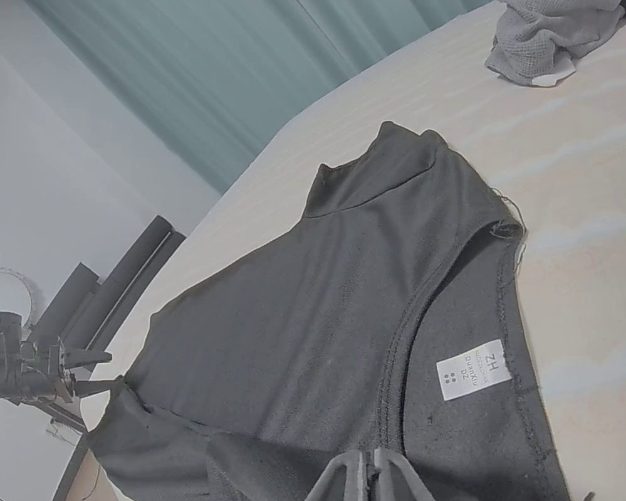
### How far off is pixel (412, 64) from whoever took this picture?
0.707 meters.

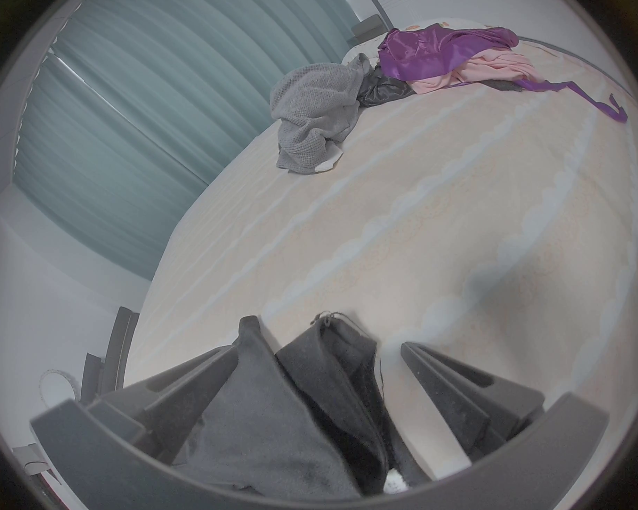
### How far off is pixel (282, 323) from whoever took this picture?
0.140 meters.

